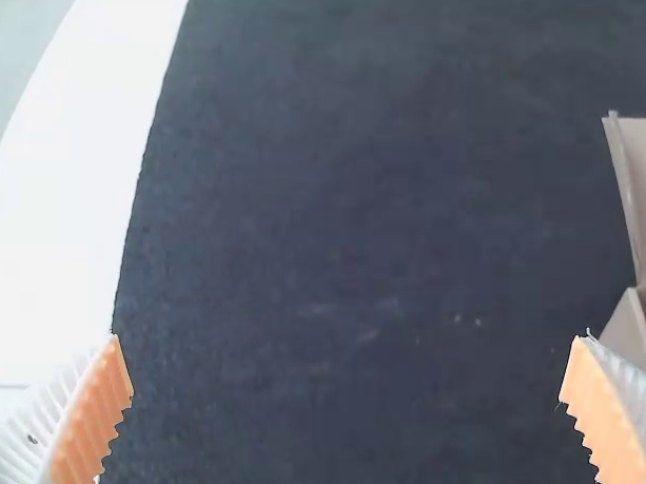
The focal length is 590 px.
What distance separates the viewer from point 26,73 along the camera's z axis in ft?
2.529

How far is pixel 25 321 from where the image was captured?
1.624 ft

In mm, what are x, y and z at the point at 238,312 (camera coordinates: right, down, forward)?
(-68, 56, 461)

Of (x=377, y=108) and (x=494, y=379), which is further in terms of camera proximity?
(x=377, y=108)

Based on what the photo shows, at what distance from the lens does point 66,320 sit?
486 millimetres

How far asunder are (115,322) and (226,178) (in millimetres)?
175

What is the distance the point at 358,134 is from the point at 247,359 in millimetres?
251

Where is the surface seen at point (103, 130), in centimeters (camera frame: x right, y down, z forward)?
(-26.3, -13.4, 63.6)

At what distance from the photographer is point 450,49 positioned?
0.638 meters

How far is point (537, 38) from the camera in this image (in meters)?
0.641

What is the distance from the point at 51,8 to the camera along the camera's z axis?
89.7 centimetres

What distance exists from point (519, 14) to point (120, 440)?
0.674 m

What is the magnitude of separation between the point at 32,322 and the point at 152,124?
259 mm

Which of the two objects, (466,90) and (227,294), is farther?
(466,90)

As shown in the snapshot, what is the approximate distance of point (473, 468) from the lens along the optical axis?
36.4 cm

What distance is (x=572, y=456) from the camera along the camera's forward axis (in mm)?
356

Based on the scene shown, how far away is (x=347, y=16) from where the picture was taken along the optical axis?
70.2 cm

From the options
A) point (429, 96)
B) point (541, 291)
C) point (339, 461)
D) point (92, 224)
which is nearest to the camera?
point (339, 461)

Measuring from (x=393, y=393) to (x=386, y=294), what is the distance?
0.084 m

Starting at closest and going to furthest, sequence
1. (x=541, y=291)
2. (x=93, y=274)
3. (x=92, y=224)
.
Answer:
(x=541, y=291) → (x=93, y=274) → (x=92, y=224)

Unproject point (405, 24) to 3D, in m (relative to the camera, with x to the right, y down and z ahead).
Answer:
(0.100, -0.272, 0.677)

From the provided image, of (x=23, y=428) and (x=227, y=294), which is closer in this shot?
(x=23, y=428)

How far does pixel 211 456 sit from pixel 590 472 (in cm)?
27.6
